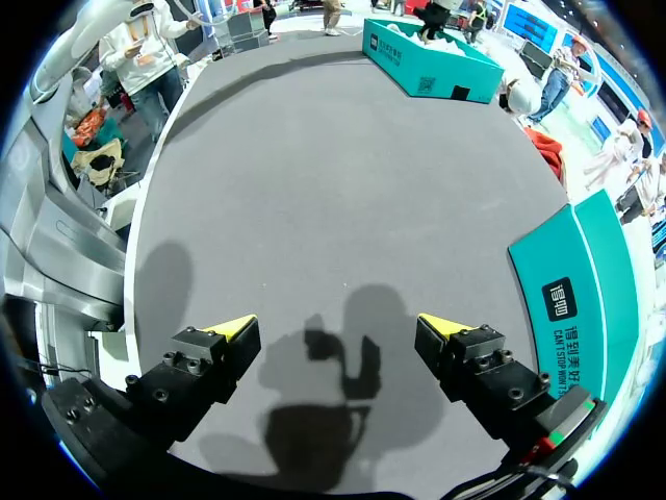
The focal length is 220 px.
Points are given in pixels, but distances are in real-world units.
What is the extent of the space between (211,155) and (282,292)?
302mm

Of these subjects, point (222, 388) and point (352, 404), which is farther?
point (352, 404)

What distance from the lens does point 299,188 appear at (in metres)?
0.315

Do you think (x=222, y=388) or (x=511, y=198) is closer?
(x=222, y=388)

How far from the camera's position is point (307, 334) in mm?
235

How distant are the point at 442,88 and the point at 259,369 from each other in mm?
663

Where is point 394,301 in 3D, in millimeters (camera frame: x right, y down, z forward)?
(68, 74, 250)

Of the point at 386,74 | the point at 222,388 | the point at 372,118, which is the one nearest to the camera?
the point at 222,388

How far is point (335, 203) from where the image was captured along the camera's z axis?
0.303 meters

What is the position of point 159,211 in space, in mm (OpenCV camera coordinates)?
(-327, -51, 306)

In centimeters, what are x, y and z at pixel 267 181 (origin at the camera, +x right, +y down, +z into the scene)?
(-10.8, -9.0, 32.1)

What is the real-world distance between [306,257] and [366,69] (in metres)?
0.574

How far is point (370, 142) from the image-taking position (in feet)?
1.165

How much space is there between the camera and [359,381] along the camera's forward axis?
0.212 meters

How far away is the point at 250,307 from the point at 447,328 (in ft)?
0.753

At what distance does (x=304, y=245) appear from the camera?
279mm

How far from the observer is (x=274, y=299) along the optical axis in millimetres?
251

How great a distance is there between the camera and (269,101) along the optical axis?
42.0 cm

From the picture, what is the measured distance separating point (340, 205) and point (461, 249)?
182mm

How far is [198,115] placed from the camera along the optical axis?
42.5 centimetres

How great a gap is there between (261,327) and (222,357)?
0.602ft

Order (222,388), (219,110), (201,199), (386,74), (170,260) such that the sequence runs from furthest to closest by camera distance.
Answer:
1. (386,74)
2. (219,110)
3. (201,199)
4. (170,260)
5. (222,388)

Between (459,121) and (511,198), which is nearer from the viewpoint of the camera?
(511,198)
